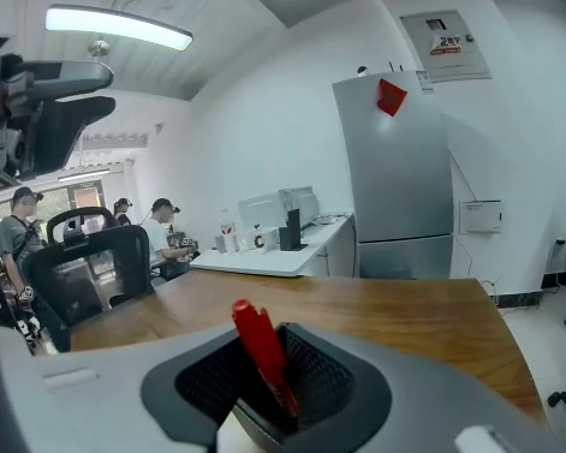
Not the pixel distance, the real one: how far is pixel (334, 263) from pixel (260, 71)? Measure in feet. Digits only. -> 6.7
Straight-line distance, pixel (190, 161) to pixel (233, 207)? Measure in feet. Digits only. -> 3.6
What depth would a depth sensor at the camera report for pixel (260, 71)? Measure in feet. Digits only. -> 5.1
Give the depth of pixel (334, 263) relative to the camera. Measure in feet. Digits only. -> 5.3
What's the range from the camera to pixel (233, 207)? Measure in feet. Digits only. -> 7.1
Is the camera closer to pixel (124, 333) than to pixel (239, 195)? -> Yep
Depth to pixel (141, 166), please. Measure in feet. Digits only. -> 11.4
